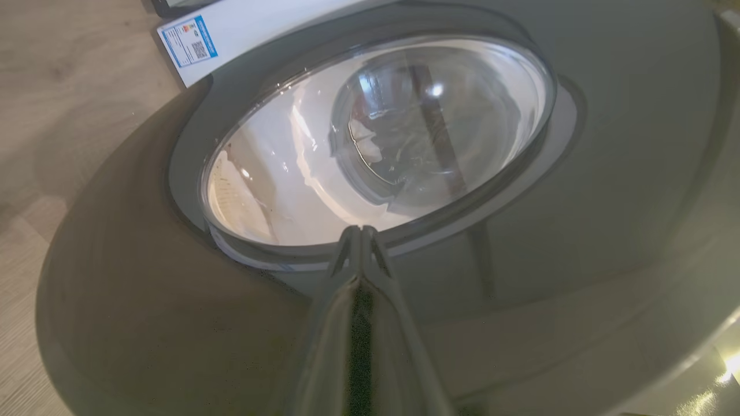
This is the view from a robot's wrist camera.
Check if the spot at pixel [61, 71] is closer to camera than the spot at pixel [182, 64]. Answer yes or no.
yes
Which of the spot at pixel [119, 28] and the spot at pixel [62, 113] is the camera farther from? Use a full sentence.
Of the spot at pixel [119, 28] and the spot at pixel [62, 113], the camera is farther from the spot at pixel [119, 28].
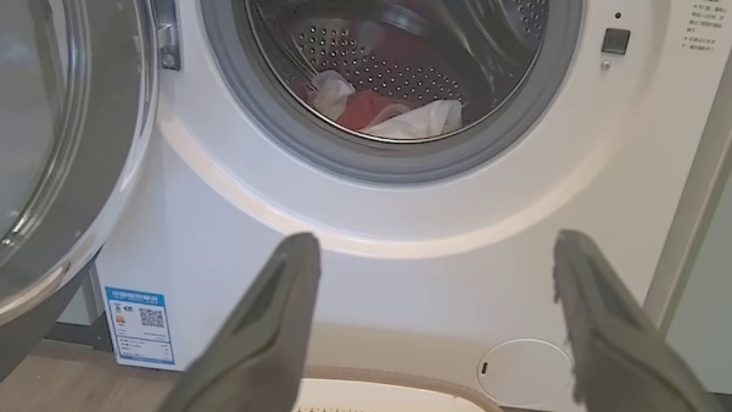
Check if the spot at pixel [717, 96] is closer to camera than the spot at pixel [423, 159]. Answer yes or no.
yes
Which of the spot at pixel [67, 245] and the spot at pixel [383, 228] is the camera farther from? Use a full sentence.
Of the spot at pixel [67, 245] and the spot at pixel [383, 228], the camera is farther from the spot at pixel [383, 228].
